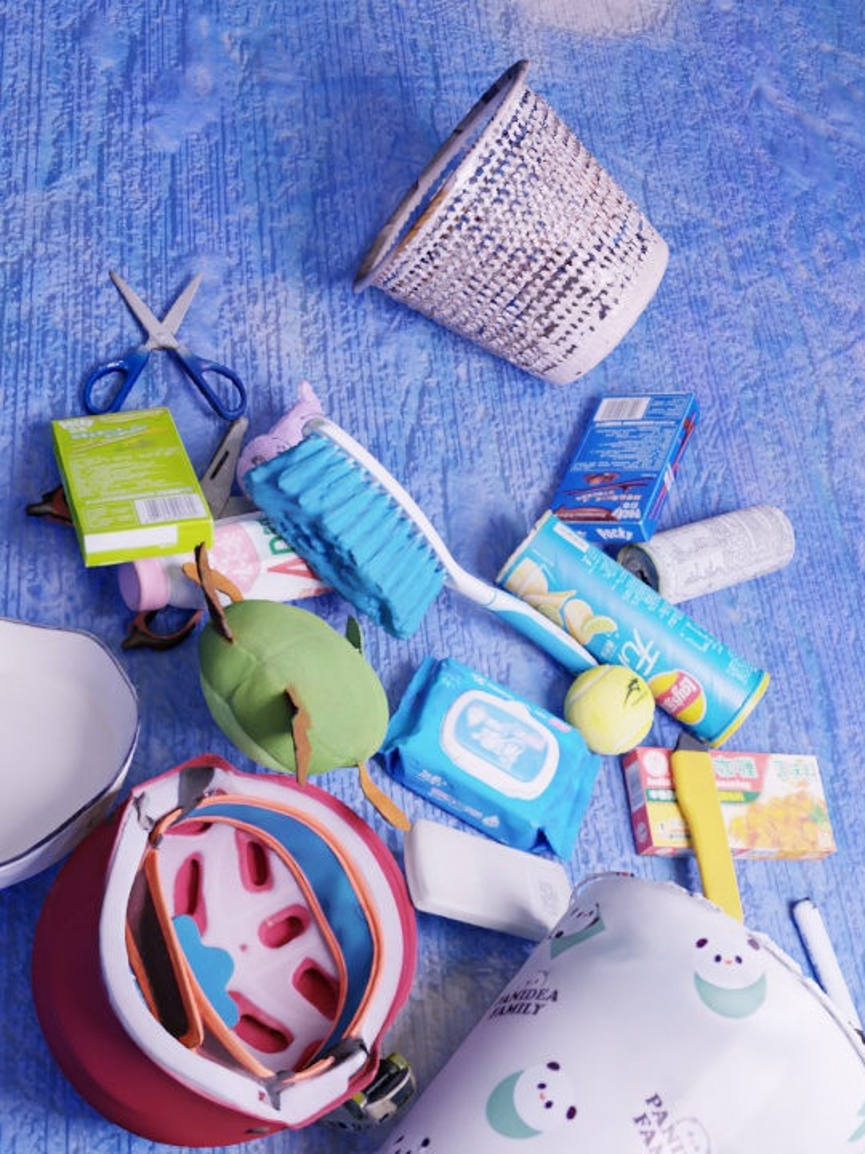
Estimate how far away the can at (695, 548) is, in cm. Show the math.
Edge pixels: (631, 572), (790, 522)
Actual size across the line of sight ≈ 13.4 cm
Size in the image = √((790 - 631)² + (572 - 522)²) = 167 px
Focal length ≈ 1470 px
Distance = focal length × actual size / size in the image = 1470 × 13.4 / 167 = 118.0 cm
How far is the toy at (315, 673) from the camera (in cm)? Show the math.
Edge pixels: (197, 549), (407, 828)
Actual size across the line of sight ≈ 21.8 cm
Size in the image = √((407 - 197)² + (828 - 549)²) = 349 px
Distance = focal length × actual size / size in the image = 1470 × 21.8 / 349 = 91.8 cm
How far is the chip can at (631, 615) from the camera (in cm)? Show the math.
Edge pixels: (520, 544), (749, 715)
Actual size across the line of sight ≈ 21.6 cm
Size in the image = √((749 - 520)² + (715 - 544)²) = 286 px
Distance = focal length × actual size / size in the image = 1470 × 21.6 / 286 = 111.0 cm
